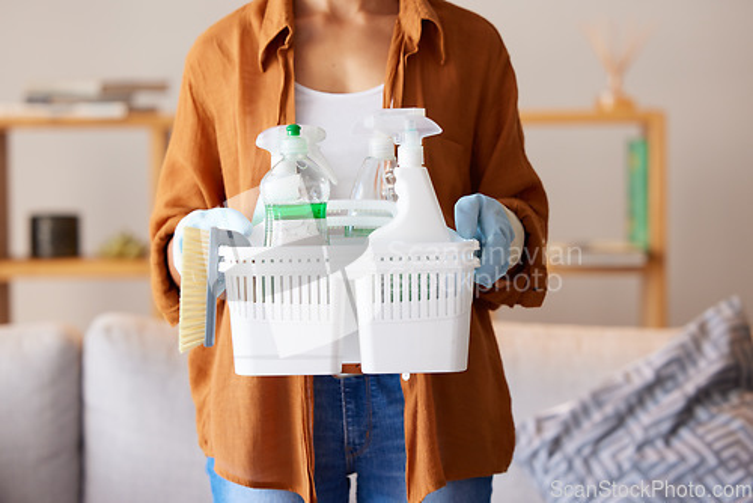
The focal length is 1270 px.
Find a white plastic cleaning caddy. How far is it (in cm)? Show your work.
Pixel: (360, 283)
Opposite edges: (237, 362), (445, 226)
Size in pixels = sqrt((445 - 237)^2 + (362 - 226)^2) = 249 px
Real size ≈ 26.3 cm
Depth = focal length * real size / size in pixels = 1270 * 26.3 / 249 = 134.1 cm
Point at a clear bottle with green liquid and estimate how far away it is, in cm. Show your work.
Pixel: (295, 187)
Opposite edges: (294, 124), (297, 244)
Size in pixels = sqrt((297 - 294)^2 + (244 - 124)^2) = 120 px
Real size ≈ 12.8 cm
Depth = focal length * real size / size in pixels = 1270 * 12.8 / 120 = 135.5 cm
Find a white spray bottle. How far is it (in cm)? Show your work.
Pixel: (411, 179)
Opposite edges: (404, 109), (416, 241)
Size in pixels = sqrt((416 - 404)^2 + (241 - 109)^2) = 133 px
Real size ≈ 13.9 cm
Depth = focal length * real size / size in pixels = 1270 * 13.9 / 133 = 132.7 cm
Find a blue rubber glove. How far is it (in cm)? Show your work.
Pixel: (487, 234)
Opposite edges: (473, 195), (499, 277)
Size in pixels = sqrt((499 - 473)^2 + (277 - 195)^2) = 86 px
Real size ≈ 9.7 cm
Depth = focal length * real size / size in pixels = 1270 * 9.7 / 86 = 143.2 cm
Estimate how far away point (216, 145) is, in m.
1.615
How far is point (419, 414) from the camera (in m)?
1.529
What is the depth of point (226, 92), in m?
1.588
